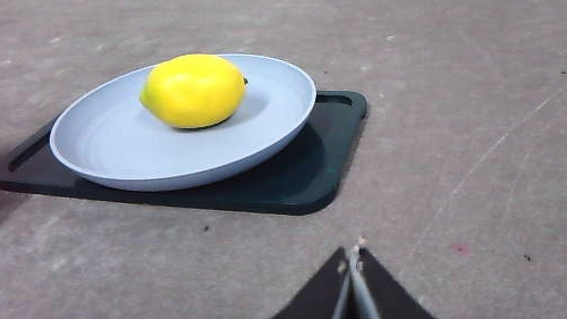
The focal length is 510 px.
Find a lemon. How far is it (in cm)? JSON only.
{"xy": [195, 90], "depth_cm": 38.1}
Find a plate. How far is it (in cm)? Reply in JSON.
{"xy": [107, 137], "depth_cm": 40.6}
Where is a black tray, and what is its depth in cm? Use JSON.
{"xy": [298, 181], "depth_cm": 35.0}
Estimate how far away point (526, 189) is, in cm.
33.5
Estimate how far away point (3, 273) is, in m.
0.306
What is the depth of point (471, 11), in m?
0.629
